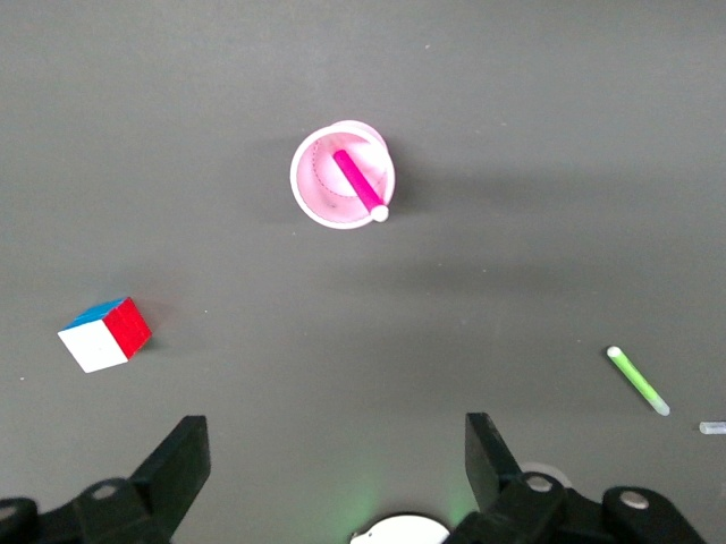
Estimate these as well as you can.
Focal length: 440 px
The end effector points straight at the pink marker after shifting 4 millimeters right and 122 millimeters up.
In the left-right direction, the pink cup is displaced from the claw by 41 millimeters left.
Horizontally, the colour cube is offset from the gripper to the left.
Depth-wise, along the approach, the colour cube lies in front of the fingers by 338 millimeters.
